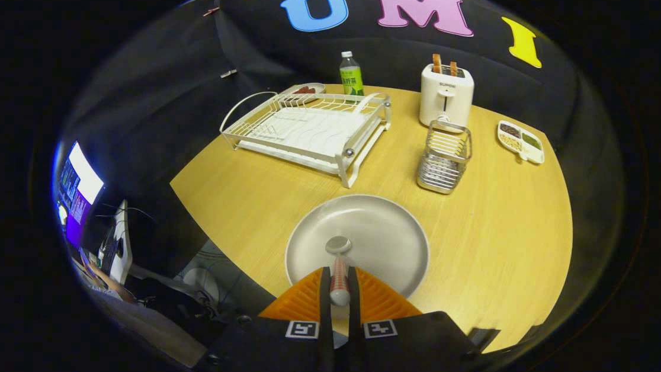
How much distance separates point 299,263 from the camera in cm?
24.1

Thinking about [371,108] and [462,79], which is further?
[371,108]

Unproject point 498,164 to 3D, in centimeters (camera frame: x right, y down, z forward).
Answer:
(35.2, -5.8, 29.3)

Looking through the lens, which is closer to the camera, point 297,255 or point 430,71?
point 297,255

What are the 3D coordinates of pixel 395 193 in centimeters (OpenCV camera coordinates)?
(10.7, 1.4, 30.9)

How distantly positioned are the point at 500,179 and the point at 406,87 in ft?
1.886

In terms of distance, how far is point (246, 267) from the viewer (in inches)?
10.90

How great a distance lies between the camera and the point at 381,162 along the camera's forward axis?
14.44 inches

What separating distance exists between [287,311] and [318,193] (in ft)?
0.900

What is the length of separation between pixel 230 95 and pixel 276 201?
937 millimetres

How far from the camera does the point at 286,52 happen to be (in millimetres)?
703

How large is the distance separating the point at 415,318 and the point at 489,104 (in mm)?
847

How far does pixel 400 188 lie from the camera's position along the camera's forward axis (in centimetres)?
31.4

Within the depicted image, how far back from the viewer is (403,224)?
24.6 centimetres

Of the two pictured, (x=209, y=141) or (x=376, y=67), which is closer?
(x=376, y=67)

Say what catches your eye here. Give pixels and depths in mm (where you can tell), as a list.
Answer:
- round wooden desk [490, 221]: 226 mm
- dish rack [309, 130]: 476 mm
- spoon [339, 263]
- plate [383, 233]: 251 mm
- green-labelled bottle [350, 75]: 455 mm
- divided snack dish [519, 141]

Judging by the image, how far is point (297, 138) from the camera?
465 mm

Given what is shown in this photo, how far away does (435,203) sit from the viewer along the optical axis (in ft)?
0.909
